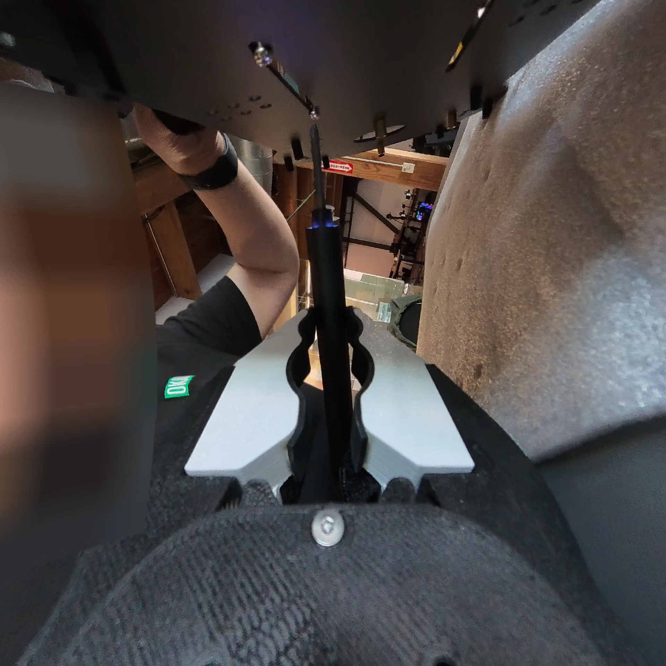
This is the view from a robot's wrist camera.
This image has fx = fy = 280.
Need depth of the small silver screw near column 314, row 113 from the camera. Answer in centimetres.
11.9 cm

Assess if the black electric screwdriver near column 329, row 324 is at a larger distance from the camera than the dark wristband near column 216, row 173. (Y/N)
N

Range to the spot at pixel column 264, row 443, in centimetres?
6.9 cm

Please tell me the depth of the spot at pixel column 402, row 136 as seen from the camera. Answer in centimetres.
22.8 cm

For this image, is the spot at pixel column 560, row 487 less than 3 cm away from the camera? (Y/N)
N

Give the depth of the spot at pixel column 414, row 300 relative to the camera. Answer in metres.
1.744 m

